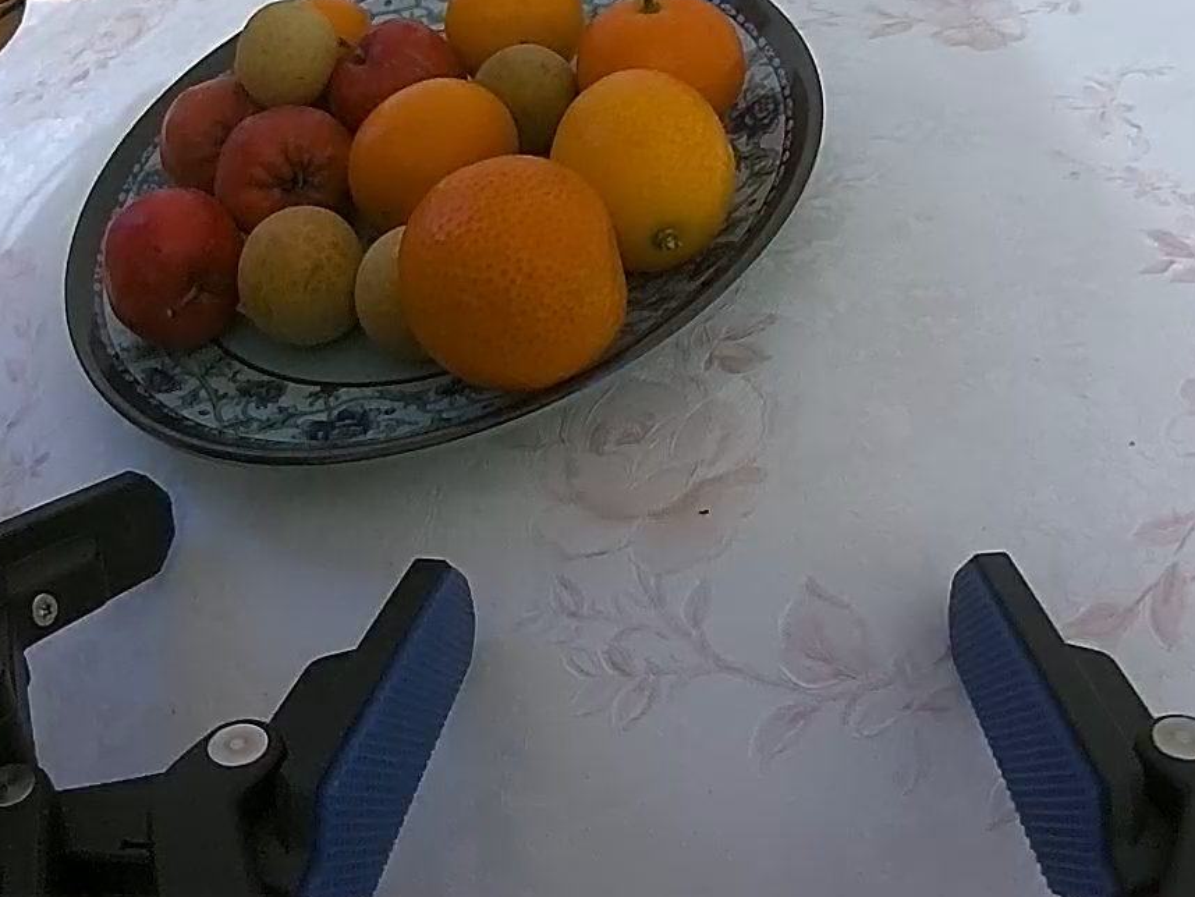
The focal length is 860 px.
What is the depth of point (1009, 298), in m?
0.159
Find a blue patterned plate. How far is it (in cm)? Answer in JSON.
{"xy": [252, 396], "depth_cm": 14.3}
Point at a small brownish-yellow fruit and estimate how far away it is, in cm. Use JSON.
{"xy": [298, 258], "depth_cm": 14.0}
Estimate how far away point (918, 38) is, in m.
0.220
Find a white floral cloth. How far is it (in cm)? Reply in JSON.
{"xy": [1142, 289], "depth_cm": 15.6}
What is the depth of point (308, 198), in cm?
15.5
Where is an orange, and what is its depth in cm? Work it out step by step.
Pixel: (516, 289)
Opposite edges: (485, 160), (535, 390)
Apparent size = sqrt((535 - 485)**2 + (390 - 160)**2) = 235 px
Actual size ~ 3.5 cm
Distance = focal length * actual size / apparent size = 860 * 3.5 / 235 = 12.8 cm
